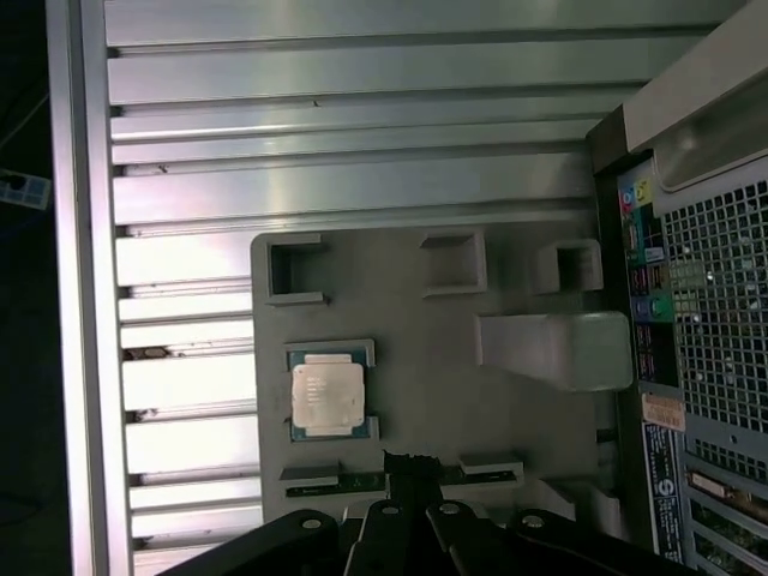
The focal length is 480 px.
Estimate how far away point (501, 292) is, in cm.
31.0
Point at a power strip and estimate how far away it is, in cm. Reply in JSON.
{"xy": [28, 191], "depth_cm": 108.7}
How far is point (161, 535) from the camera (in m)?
0.299
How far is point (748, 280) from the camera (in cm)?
21.2
